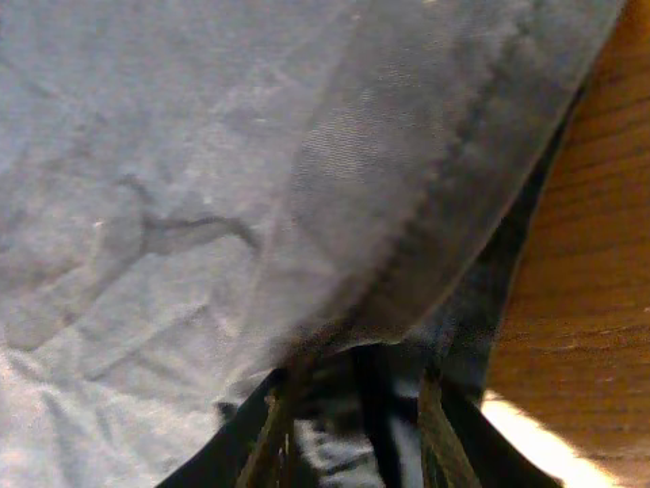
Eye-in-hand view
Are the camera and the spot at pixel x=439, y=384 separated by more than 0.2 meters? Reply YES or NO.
NO
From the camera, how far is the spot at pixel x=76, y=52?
0.151 meters
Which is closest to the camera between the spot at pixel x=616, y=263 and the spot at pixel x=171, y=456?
The spot at pixel x=616, y=263
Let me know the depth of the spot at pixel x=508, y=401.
0.097 meters
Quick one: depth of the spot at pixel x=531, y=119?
0.089 meters
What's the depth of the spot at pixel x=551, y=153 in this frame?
0.089 meters
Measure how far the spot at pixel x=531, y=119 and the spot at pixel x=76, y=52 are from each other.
0.146 meters
